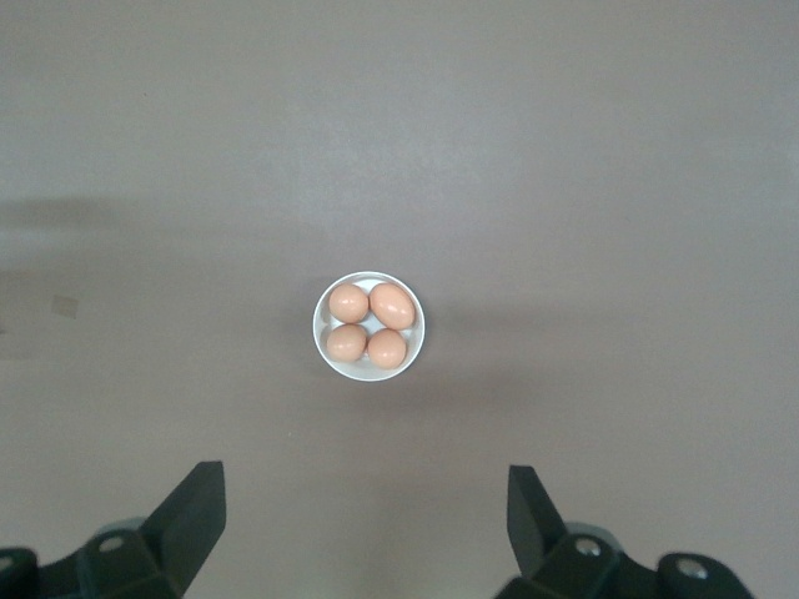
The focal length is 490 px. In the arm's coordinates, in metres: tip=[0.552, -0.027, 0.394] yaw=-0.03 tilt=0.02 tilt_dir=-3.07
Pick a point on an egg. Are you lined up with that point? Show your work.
Egg: at (390, 302)
Spot straight below the gripper: (396, 318)
Gap right in the picture ≈ -0.006 m
Gap up in the picture ≈ 0.017 m
Picture right, in the arm's axes = (cos(yaw), sin(yaw)) = (cos(-0.03), sin(-0.03)) = (1.000, -0.030)
Picture up, in the arm's axes = (-sin(yaw), cos(yaw)) = (0.030, 1.000)
Move = gap right × picture right + gap up × picture up = -0.006 × (1.000, -0.030) + 0.017 × (0.030, 1.000) = (-0.005, 0.017) m
Goal = tip + move = (0.552, -0.027) + (-0.005, 0.017) = (0.547, -0.010) m
Distance to move = √((-0.005)² + 0.017²) = 0.018 m
Lined up (within 0.02 m)? 0.018 < 0.02, so yes
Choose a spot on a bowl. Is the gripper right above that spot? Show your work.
Bowl: at (362, 368)
Spot straight below the gripper: (396, 318)
Gap right in the picture ≈ -0.037 m
Gap up in the picture ≈ -0.056 m
Picture right, in the arm's axes = (cos(yaw), sin(yaw)) = (cos(-0.03), sin(-0.03)) = (1.000, -0.030)
Picture up, in the arm's axes = (-sin(yaw), cos(yaw)) = (0.030, 1.000)
Move = gap right × picture right + gap up × picture up = -0.037 × (1.000, -0.030) + (-0.056) × (0.030, 1.000) = (-0.039, -0.055) m
Goal = tip + move = (0.552, -0.027) + (-0.039, -0.055) = (0.513, -0.082) m
Distance to move = √((-0.039)² + (-0.055)²) = 0.067 m
Lined up (within 0.02 m)? 0.067 ≥ 0.02, so no
